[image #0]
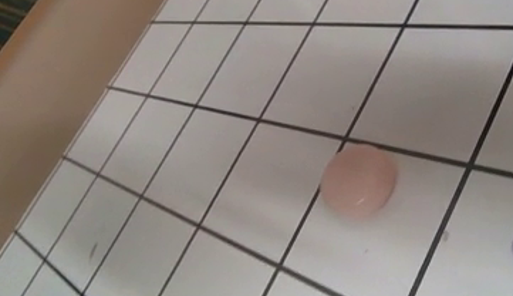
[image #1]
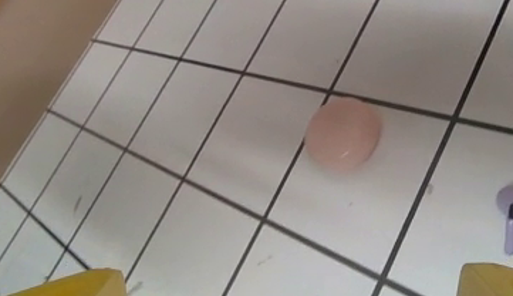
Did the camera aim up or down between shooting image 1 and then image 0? up
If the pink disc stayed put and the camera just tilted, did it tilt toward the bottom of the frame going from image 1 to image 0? no
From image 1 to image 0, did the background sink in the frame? yes
